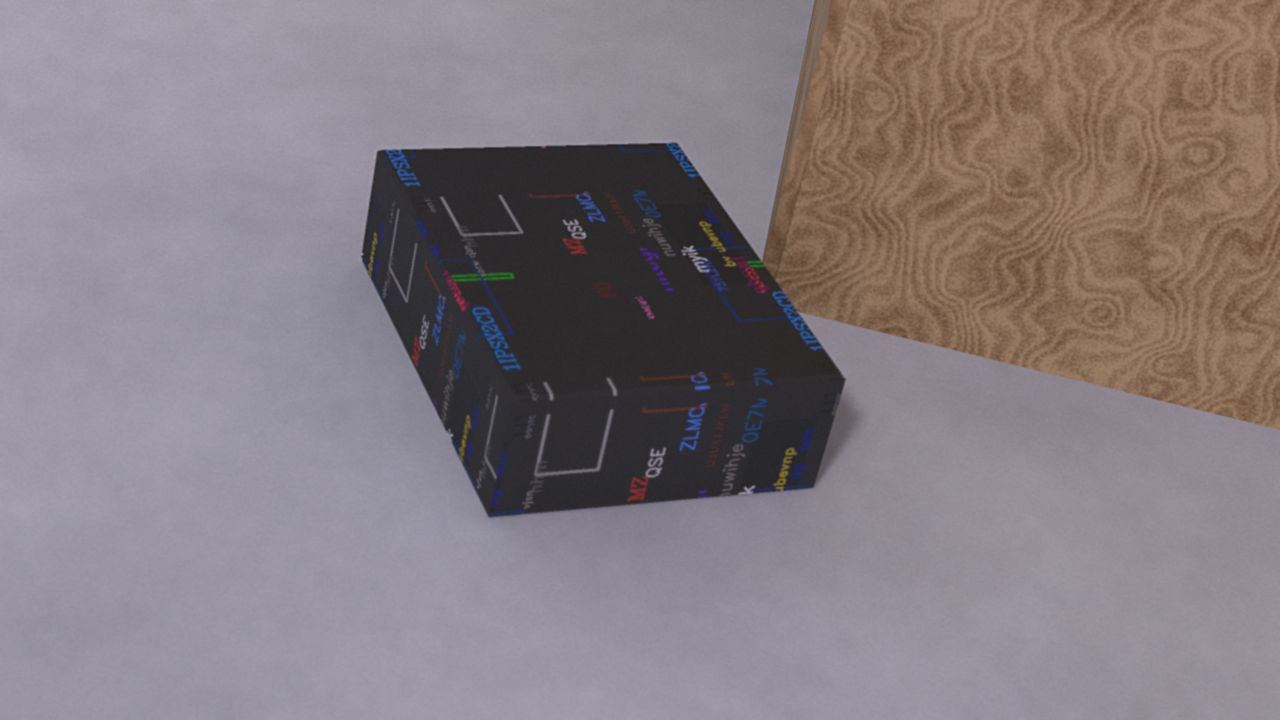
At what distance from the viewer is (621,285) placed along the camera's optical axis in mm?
488

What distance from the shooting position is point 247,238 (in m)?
0.530

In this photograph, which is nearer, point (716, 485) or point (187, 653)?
point (187, 653)

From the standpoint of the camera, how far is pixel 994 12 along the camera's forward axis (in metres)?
0.503

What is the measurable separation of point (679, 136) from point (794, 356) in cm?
14.1

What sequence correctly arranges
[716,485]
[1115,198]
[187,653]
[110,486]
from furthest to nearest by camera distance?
[1115,198] > [716,485] > [110,486] > [187,653]

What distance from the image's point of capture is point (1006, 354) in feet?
1.795

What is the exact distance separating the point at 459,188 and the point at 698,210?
5.3 cm

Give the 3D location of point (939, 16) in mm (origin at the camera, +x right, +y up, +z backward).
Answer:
(63, 73, -505)

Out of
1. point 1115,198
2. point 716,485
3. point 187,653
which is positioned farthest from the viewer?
point 1115,198

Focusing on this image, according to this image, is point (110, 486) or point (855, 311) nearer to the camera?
point (110, 486)

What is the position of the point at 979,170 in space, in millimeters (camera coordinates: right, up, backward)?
(74, 41, -523)

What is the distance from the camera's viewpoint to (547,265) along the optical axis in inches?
19.25

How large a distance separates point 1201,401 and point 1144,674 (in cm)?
10.1

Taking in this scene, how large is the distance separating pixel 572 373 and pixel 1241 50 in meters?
0.159

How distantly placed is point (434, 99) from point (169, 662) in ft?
0.721

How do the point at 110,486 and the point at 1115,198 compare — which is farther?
the point at 1115,198

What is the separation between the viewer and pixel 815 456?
487mm

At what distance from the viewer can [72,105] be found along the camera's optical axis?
22.13 inches

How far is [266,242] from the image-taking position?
530 mm

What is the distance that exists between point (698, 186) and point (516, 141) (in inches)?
3.01

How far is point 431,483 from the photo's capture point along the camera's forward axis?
47.1cm

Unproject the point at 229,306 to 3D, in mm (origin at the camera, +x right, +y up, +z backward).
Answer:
(-87, 11, -507)
